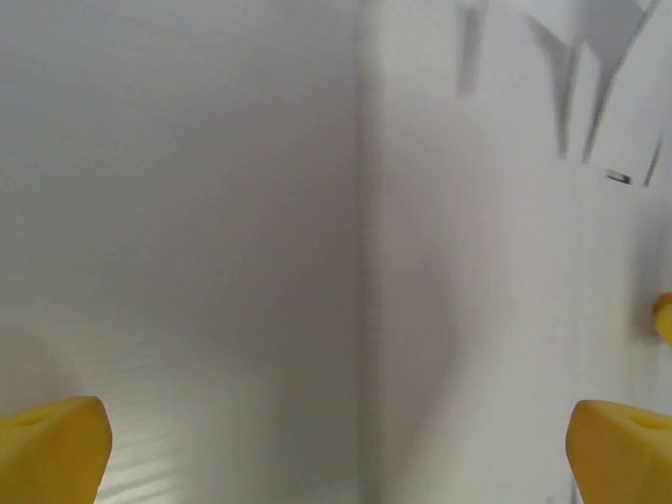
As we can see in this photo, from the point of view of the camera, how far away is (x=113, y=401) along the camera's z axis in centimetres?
11.1

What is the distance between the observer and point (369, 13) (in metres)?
0.155

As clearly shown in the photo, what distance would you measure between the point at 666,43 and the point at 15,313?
42.8 cm

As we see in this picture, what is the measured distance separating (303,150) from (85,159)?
6.1 cm

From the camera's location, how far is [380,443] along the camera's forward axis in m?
0.168

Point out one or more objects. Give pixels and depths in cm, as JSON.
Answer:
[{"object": "card", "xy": [518, 264], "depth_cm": 22.2}]

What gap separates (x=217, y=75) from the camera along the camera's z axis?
12.3 centimetres

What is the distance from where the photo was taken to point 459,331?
196 millimetres

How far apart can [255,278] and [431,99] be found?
10.0cm

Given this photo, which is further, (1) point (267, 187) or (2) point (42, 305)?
(1) point (267, 187)

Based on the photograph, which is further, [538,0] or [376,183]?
[538,0]

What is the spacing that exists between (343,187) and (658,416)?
0.339 feet

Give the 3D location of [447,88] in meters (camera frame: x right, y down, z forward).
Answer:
(0.044, -0.065, 0.182)

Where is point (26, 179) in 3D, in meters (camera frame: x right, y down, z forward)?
(-0.066, -0.016, 0.097)

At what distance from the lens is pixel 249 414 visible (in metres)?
0.134

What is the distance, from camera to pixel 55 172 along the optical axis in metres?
0.101

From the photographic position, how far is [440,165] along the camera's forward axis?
182 millimetres
